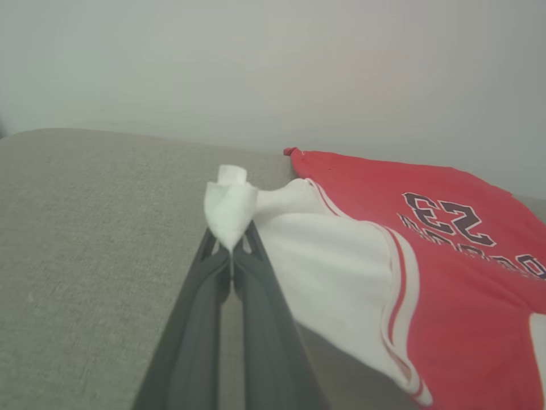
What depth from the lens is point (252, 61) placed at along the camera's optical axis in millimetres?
488

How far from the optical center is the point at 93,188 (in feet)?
0.882

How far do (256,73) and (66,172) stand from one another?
36.1 cm

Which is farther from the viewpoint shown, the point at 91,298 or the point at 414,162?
the point at 414,162

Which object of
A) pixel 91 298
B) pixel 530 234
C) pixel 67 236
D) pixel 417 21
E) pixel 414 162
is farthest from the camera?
pixel 414 162

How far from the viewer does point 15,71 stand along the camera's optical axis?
1.587ft

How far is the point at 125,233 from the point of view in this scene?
233mm

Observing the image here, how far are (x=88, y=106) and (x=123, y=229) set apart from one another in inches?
18.02

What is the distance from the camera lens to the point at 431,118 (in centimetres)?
56.3

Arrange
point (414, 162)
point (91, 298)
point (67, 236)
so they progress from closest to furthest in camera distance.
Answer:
point (91, 298) < point (67, 236) < point (414, 162)

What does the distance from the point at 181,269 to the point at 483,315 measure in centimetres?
23.5

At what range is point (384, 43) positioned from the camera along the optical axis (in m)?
0.475

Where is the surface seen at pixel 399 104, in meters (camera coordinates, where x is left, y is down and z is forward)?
(-0.239, -0.192, 0.545)

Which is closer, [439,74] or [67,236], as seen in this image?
[67,236]

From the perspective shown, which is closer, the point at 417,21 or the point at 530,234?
the point at 530,234

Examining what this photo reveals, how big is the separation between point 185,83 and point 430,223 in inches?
18.35

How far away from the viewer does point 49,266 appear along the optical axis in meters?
0.196

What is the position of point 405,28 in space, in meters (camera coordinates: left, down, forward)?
(-0.217, -0.291, 0.461)

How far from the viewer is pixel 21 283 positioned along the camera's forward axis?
182mm

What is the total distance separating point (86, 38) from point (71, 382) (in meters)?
0.554

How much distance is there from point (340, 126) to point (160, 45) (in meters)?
0.376

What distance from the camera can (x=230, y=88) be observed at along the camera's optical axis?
0.520m

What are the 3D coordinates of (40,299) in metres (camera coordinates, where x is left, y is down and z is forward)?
(0.164, 0.067, 0.177)
